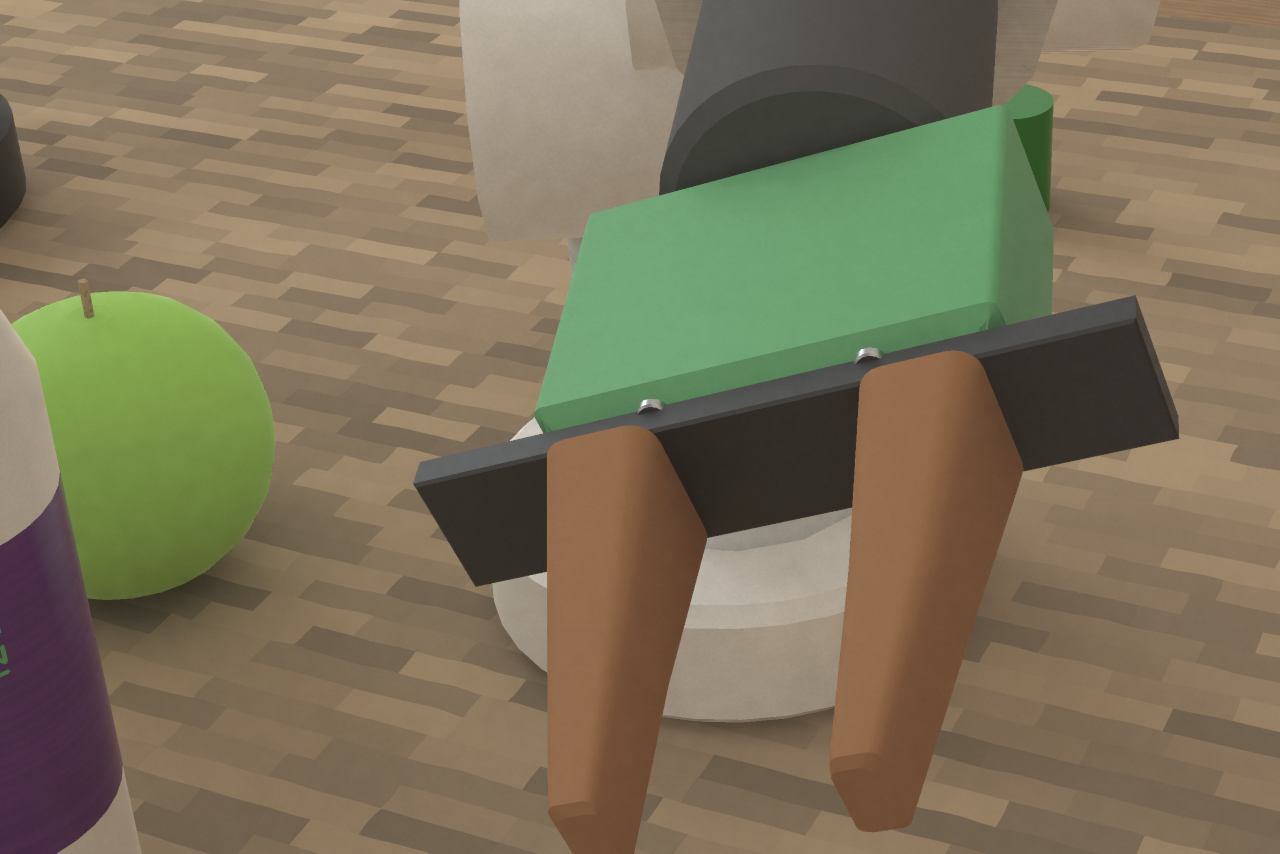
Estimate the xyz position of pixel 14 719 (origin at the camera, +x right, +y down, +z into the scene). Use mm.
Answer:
(-124, 58, 479)

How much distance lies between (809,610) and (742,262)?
0.695 feet

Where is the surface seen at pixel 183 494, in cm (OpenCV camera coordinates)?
(-11.5, 1.7, 61.0)

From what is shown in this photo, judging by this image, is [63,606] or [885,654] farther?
[63,606]

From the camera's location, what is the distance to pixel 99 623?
2.096 ft

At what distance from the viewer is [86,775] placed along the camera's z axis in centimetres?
50.0

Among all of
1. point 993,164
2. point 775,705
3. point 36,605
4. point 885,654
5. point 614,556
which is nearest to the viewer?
point 885,654

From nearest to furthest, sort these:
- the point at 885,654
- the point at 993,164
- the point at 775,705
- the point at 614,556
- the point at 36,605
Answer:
the point at 885,654 < the point at 614,556 < the point at 993,164 < the point at 36,605 < the point at 775,705

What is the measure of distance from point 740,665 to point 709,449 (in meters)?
0.229

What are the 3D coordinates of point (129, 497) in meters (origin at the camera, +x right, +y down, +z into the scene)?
(-0.128, 0.018, 0.604)

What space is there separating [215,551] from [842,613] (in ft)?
0.557

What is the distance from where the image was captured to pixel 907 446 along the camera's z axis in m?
0.324

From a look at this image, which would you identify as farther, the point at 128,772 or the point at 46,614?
the point at 128,772

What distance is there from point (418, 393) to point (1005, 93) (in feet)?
1.017

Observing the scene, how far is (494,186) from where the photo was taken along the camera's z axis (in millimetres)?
531

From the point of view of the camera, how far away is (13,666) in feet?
1.557

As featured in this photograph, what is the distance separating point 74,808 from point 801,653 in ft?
0.572

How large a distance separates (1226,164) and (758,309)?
0.518 m

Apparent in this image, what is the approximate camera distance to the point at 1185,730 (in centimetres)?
57.5

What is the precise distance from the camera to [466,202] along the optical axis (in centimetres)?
84.6

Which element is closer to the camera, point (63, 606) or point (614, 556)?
point (614, 556)

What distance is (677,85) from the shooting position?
515 mm

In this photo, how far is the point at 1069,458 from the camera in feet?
1.125
